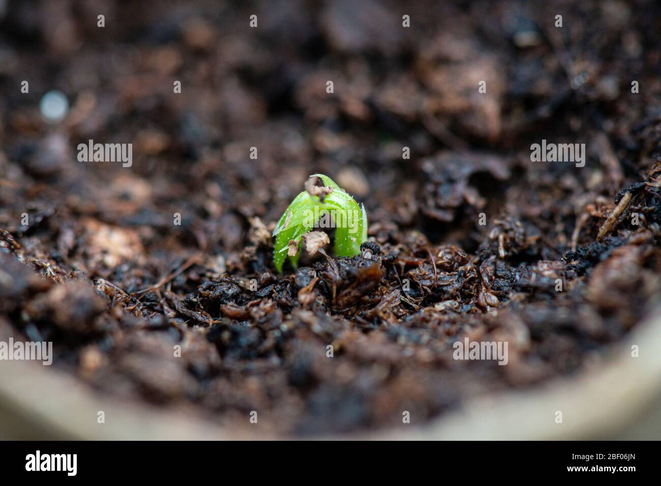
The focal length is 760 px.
What's the young sprout at (312, 215)'s width, in meters? Just the number.
Answer: 0.012
What distance is the young sprout at (312, 215) from the camera at, in meters? Just the number.
Answer: 0.096
